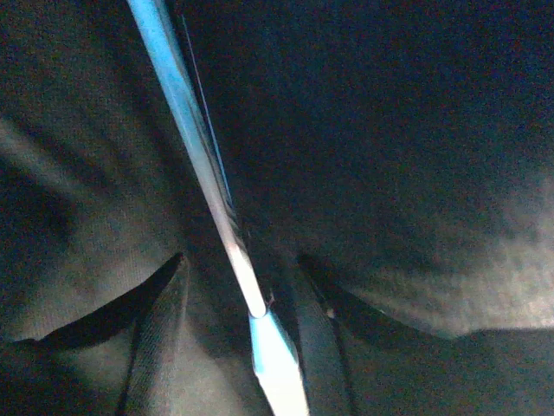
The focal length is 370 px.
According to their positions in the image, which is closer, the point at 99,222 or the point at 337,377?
the point at 337,377

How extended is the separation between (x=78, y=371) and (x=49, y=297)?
0.097 metres

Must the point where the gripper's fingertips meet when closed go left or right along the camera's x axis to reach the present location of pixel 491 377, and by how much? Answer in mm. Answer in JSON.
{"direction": "right", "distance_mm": 34}

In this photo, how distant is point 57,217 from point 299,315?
0.291ft

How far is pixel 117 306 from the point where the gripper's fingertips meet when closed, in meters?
0.065

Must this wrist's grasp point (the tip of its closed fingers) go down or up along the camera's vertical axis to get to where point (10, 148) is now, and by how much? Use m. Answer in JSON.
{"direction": "up", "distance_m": 0.038}

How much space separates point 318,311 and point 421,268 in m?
0.032

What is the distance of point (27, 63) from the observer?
0.334 ft

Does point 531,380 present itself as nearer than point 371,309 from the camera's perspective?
Yes

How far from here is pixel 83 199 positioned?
129 millimetres

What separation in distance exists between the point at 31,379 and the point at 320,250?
0.096m

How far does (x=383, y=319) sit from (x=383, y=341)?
1.9 cm

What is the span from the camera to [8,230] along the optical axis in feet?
0.359

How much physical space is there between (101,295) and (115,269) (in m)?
0.012

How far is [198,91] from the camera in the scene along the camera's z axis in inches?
5.15

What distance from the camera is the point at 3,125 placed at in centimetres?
10.2

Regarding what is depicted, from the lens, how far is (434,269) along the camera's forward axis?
0.331ft

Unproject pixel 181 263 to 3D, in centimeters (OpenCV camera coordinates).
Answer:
(-3.3, 1.9, 12.7)

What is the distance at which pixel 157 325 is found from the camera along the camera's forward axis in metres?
0.089

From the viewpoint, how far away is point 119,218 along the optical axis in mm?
143

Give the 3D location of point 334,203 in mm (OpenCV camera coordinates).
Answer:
(17, -1, 111)

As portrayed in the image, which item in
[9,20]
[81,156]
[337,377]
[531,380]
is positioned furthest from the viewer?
[81,156]

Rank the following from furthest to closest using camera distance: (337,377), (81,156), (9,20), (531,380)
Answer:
1. (81,156)
2. (9,20)
3. (337,377)
4. (531,380)

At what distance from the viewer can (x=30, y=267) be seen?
118 mm

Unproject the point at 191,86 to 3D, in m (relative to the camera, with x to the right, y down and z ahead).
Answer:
(-0.030, -0.043, 0.130)

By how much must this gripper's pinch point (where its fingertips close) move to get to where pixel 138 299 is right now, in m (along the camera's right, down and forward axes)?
(-0.021, 0.003, -0.055)

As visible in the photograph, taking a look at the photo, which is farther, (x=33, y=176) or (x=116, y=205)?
(x=116, y=205)
